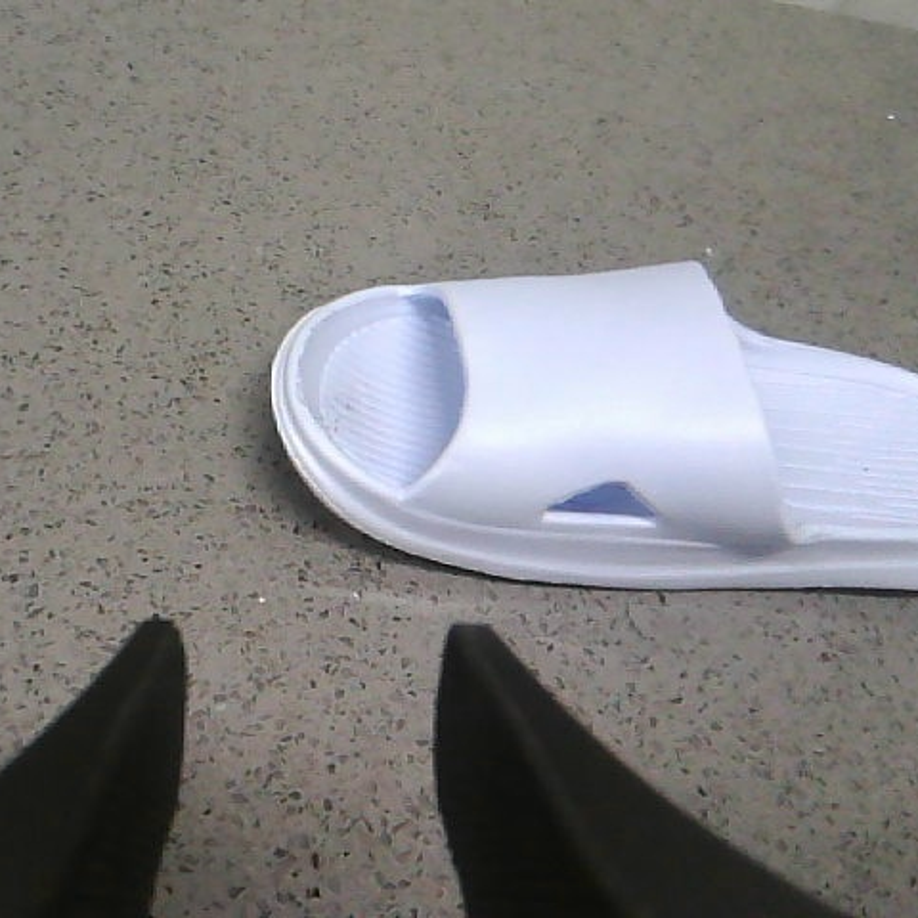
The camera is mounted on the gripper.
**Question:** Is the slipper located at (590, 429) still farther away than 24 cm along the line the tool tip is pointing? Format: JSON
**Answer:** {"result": false}

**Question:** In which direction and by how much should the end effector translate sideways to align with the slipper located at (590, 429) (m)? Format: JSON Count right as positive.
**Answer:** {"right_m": 0.071}

